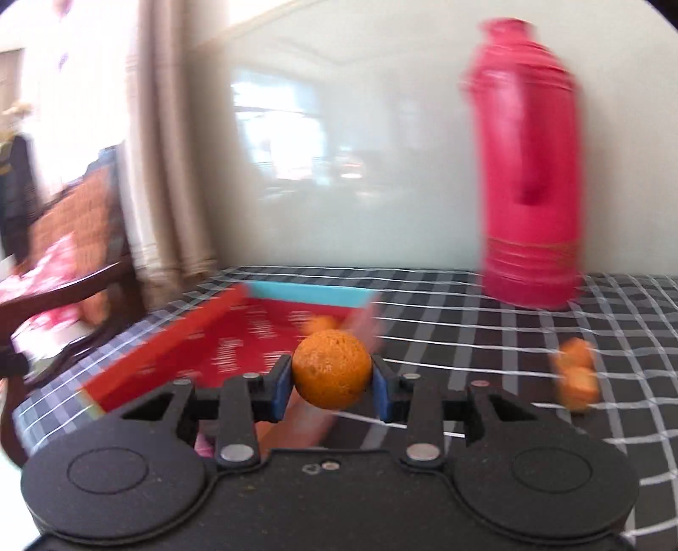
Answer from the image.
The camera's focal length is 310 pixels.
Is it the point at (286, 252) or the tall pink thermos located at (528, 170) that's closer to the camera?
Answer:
the tall pink thermos located at (528, 170)
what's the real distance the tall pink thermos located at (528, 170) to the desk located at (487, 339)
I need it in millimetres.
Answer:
about 180 mm
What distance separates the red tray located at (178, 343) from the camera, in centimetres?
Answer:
about 28.6 cm
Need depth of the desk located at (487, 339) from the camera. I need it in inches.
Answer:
about 11.3 in
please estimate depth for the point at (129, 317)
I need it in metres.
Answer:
about 0.692 m
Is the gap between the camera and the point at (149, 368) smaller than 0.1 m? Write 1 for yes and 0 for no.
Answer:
0
